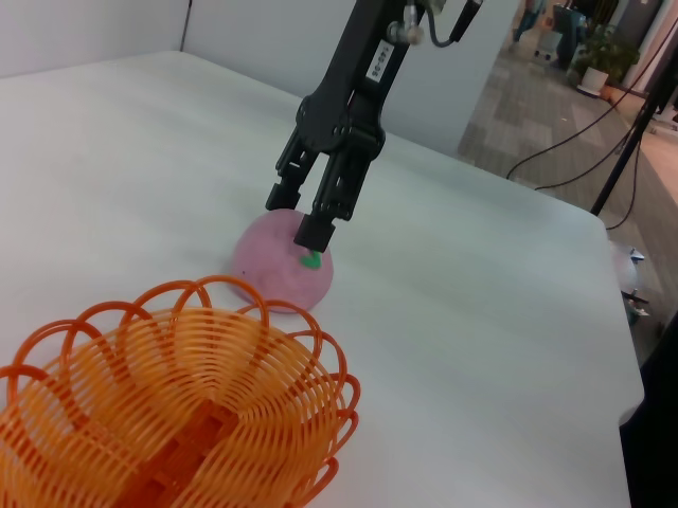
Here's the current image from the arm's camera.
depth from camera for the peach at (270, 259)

It's 0.35 m away.

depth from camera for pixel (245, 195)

It's 0.50 m away.

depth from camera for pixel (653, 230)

It's 2.58 m away.

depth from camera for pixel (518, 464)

It's 0.32 m away.

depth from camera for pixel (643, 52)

It's 4.27 m away.

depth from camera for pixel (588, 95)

It's 4.40 m away.

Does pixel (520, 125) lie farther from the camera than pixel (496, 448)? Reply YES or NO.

YES

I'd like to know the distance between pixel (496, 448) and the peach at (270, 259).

Estimated: 0.15 m.

